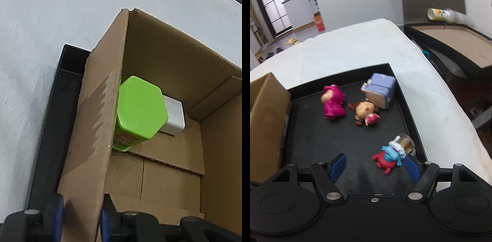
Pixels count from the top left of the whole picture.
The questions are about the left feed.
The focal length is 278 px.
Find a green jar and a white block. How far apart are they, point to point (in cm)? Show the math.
Green jar: at (139, 114), depth ≈ 20.3 cm
White block: at (175, 114), depth ≈ 26.0 cm
Offset across the image ≈ 4.8 cm
Depth offset = 26.0 − 20.3 = 5.7 cm
Straight-line distance = √(offset across the image² + depth offset²) = √(4.8² + 5.7²) = 7.5 cm
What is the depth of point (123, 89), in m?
0.203
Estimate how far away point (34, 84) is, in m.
0.257
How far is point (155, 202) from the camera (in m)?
0.240
